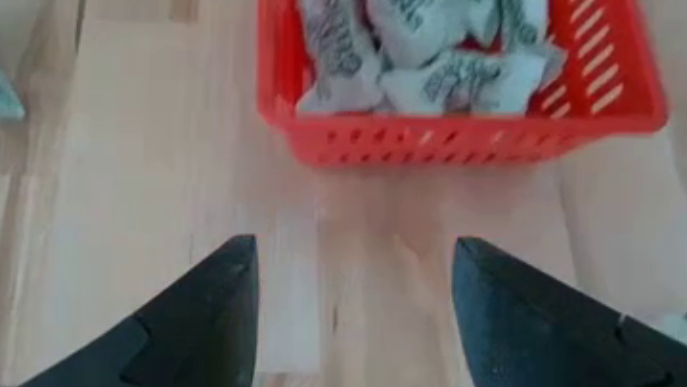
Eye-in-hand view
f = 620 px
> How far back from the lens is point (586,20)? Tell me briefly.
Roughly 20.7 centimetres from the viewpoint.
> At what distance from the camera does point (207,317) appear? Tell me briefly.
Roughly 7.4 centimetres from the viewpoint.
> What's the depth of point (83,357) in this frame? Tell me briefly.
Depth: 6.4 centimetres.
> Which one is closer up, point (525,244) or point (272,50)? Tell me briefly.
Point (272,50) sits closer.
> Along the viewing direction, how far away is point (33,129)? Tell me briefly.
It's about 21.0 centimetres away.
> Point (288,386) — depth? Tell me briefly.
Depth: 19.1 centimetres.
